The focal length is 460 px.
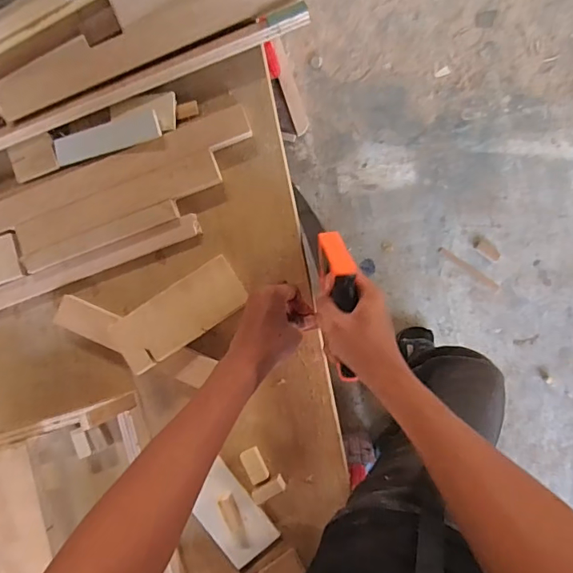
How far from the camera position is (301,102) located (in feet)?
4.501

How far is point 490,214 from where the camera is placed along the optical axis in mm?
1296

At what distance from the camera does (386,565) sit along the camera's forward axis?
42.0 centimetres

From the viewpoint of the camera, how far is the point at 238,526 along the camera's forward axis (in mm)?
562

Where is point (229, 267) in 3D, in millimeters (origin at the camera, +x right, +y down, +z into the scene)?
(-72, -24, 577)

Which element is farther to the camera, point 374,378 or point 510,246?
point 510,246

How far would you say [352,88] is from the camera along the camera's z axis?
1.344m

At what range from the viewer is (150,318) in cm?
56.9

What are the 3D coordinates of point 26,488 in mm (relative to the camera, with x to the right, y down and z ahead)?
(-299, 232, 527)

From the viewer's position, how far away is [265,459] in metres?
0.578

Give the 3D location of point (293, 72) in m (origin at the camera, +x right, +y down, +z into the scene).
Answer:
(0.020, -0.636, 1.365)

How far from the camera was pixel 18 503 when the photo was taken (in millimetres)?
524

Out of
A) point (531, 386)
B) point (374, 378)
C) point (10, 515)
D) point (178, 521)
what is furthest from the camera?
point (531, 386)

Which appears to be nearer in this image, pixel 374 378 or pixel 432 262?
pixel 374 378

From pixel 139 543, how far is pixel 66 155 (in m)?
0.481

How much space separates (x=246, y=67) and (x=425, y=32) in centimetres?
96.5

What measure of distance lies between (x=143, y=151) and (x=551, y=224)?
1.142 metres

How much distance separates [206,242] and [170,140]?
0.136 meters

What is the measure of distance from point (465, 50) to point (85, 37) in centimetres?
110.8

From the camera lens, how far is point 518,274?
1.283m

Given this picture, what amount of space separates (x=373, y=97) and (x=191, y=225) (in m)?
0.955

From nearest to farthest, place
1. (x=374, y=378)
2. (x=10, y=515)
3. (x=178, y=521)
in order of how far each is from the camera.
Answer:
(x=178, y=521)
(x=374, y=378)
(x=10, y=515)

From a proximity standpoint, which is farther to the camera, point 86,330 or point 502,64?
point 502,64
